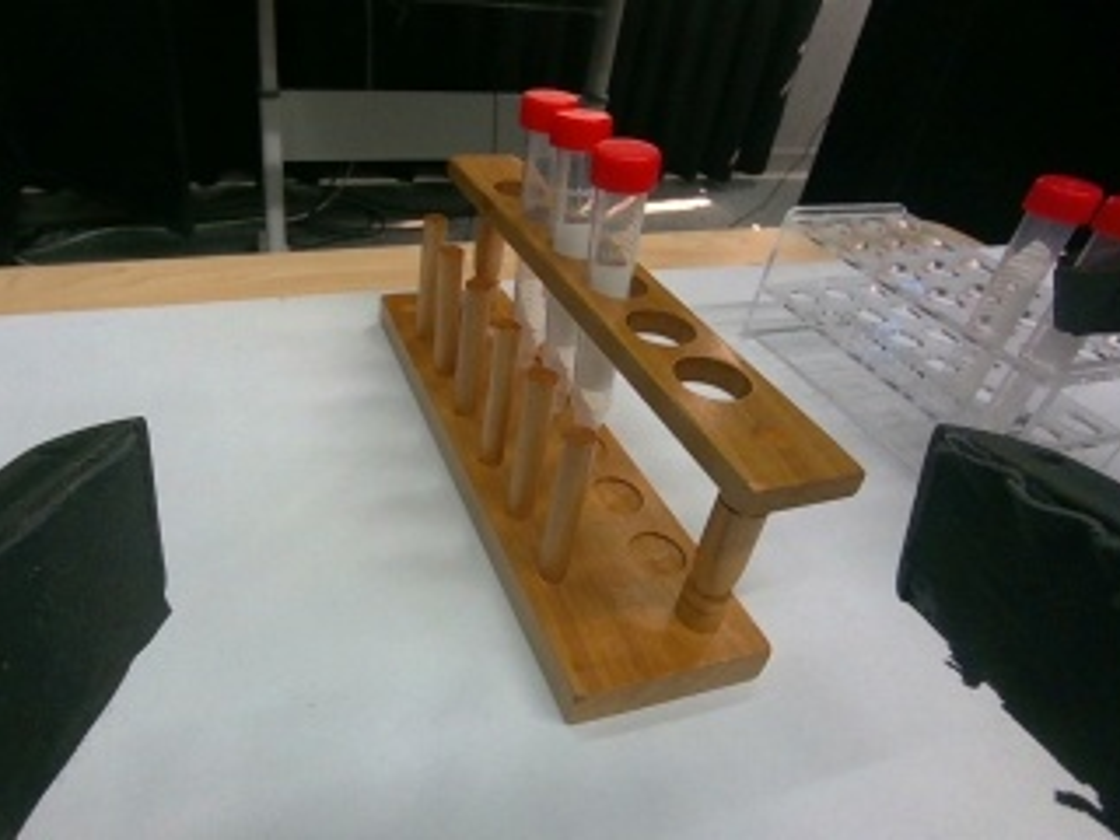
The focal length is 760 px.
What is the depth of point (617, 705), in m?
0.222
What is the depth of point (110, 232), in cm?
185.3
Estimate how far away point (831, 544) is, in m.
0.295
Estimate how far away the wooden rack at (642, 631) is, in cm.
25.3
